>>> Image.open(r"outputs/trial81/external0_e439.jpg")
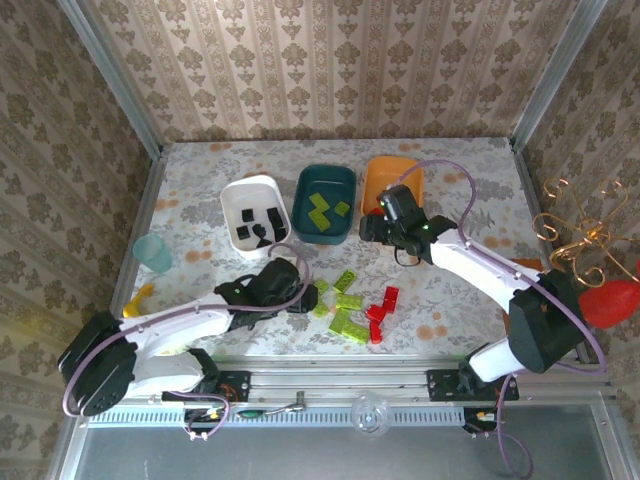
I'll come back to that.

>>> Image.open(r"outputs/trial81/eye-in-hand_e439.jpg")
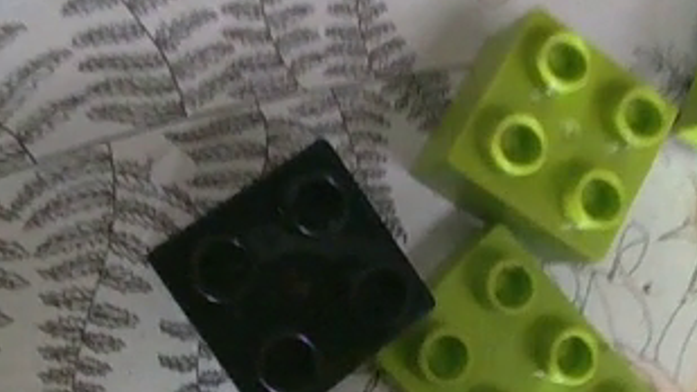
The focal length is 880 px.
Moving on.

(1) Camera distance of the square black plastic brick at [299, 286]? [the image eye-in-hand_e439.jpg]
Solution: The camera sees the square black plastic brick at [299, 286] at a depth of 5.0 inches.
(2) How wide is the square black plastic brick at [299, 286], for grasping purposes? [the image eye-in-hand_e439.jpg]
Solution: The real width of the square black plastic brick at [299, 286] is roughly 1.2 inches.
